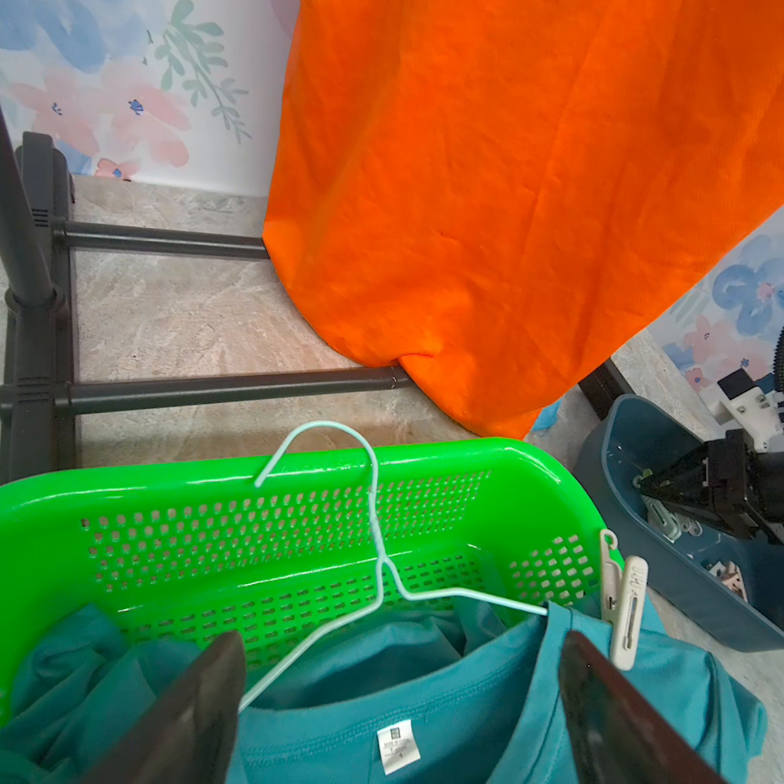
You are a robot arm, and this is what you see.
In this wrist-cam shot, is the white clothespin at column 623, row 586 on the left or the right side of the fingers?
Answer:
Right.
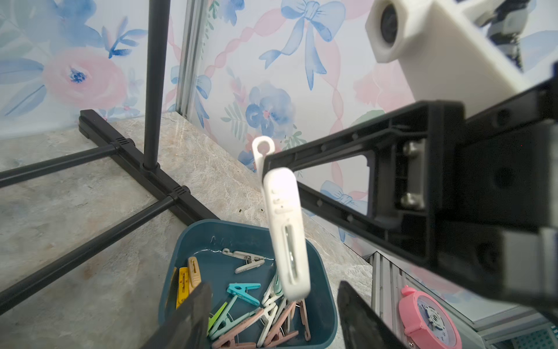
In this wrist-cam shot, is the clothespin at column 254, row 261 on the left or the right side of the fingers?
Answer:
Left.
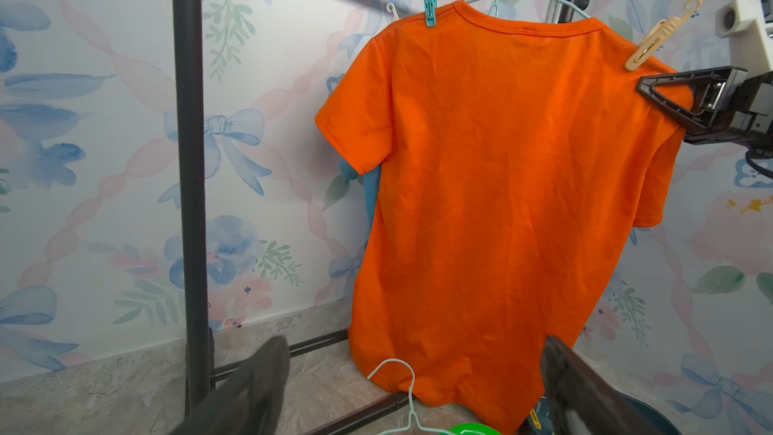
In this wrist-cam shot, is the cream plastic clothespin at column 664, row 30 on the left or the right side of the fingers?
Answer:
Right.
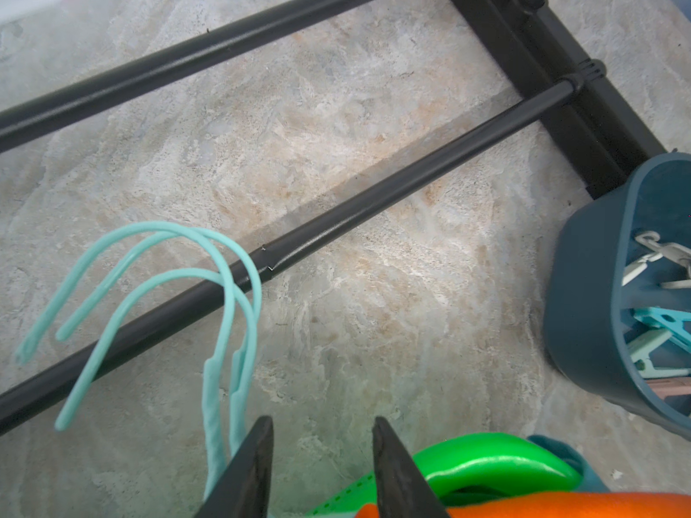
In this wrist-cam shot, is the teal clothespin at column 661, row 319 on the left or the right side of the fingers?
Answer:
Right.
